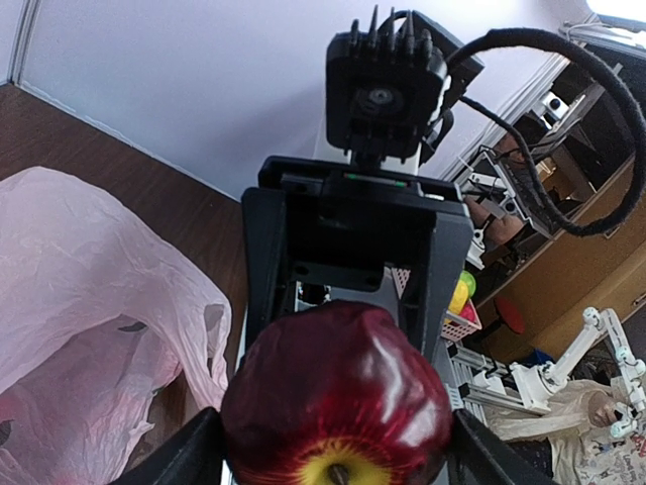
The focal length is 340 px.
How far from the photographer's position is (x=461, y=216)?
0.14 m

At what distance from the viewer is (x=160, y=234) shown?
49.6 cm

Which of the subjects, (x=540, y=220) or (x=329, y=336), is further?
(x=540, y=220)

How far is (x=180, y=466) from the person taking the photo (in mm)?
64

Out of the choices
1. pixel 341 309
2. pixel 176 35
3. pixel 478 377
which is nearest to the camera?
pixel 341 309

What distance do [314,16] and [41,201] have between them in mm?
536

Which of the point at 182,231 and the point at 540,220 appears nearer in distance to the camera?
the point at 182,231

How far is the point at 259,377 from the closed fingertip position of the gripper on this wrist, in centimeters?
3.2

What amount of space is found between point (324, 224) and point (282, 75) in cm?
53.5

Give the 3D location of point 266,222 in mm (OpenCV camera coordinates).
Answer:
(-27, -12, 141)

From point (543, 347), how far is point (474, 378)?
1973 millimetres

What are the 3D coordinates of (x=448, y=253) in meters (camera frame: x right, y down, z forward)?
(0.049, 0.000, 0.137)

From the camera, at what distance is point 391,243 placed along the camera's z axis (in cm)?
16.6

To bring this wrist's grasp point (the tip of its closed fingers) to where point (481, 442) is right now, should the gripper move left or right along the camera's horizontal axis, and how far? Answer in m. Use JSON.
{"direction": "right", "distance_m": 0.036}

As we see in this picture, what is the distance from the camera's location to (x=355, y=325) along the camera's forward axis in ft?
0.27

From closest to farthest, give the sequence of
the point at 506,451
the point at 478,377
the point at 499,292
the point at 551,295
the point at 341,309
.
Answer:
the point at 506,451 → the point at 341,309 → the point at 478,377 → the point at 551,295 → the point at 499,292

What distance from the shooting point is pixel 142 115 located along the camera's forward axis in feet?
1.98

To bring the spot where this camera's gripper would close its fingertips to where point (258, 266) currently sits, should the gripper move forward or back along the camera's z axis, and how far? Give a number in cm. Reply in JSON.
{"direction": "forward", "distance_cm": 4.0}

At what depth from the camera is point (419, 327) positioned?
0.424ft

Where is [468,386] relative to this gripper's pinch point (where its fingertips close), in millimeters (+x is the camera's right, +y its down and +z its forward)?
(298, 238, 568)

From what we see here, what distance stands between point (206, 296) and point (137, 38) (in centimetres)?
55.6

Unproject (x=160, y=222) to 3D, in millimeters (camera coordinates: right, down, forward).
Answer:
(-281, -49, 511)

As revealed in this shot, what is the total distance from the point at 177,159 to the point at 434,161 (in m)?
0.56

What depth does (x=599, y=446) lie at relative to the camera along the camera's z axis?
626 millimetres

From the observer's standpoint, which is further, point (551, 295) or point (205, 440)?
point (551, 295)

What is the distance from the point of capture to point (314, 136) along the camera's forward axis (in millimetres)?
660

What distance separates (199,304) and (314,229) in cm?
20.1
